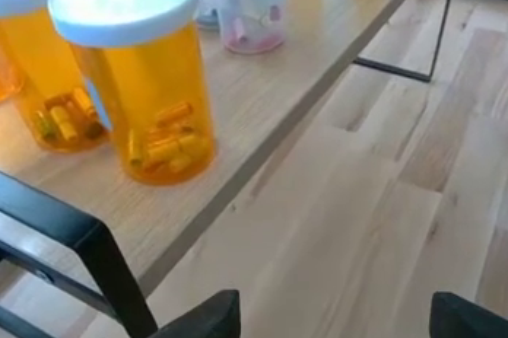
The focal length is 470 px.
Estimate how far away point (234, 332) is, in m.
0.095
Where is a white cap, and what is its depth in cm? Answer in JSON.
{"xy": [120, 5], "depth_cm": 13.8}
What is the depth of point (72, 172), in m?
0.189
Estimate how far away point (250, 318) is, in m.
0.312
